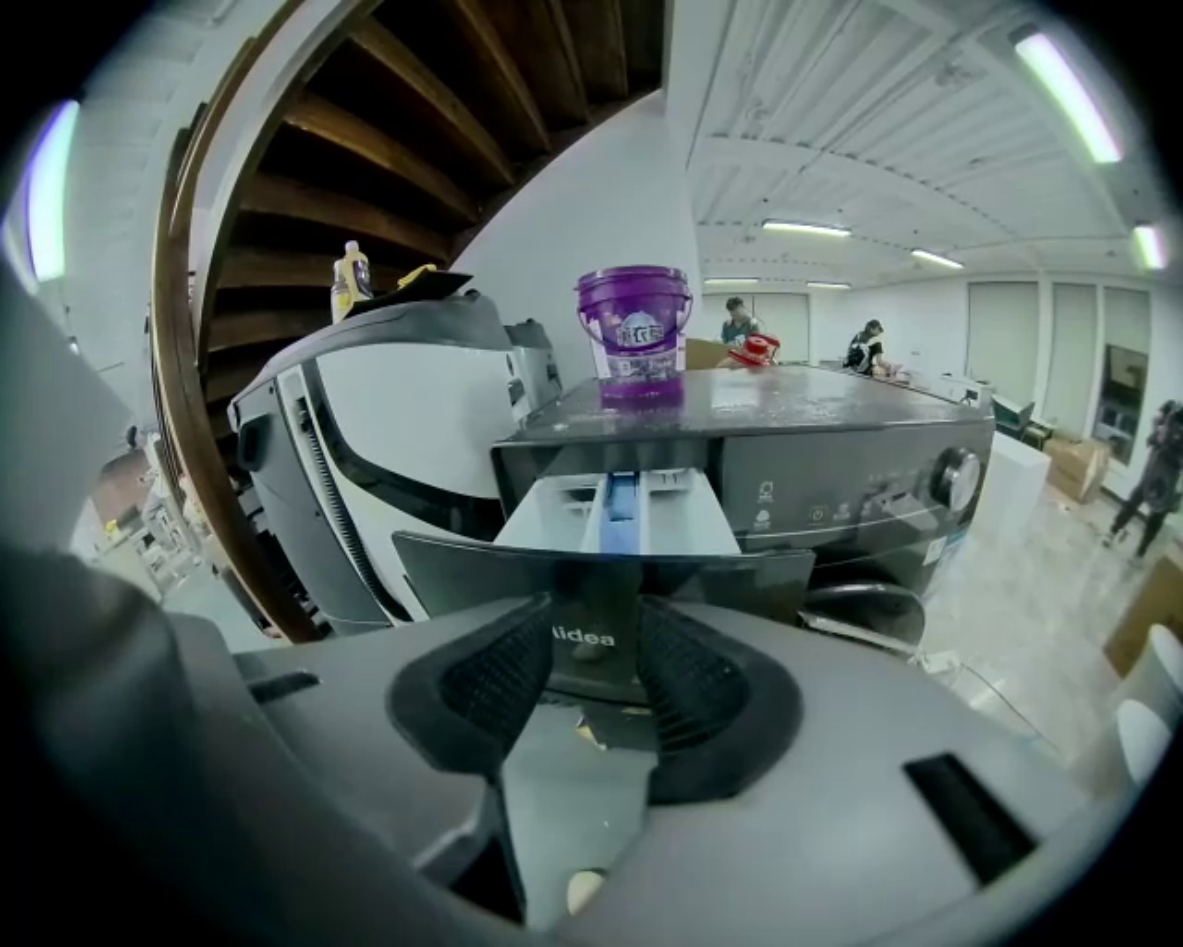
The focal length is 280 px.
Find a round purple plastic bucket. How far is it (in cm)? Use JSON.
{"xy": [634, 311], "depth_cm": 33.4}
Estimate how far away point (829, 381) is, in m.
0.36
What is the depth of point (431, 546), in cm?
13.3
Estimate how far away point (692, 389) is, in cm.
38.0
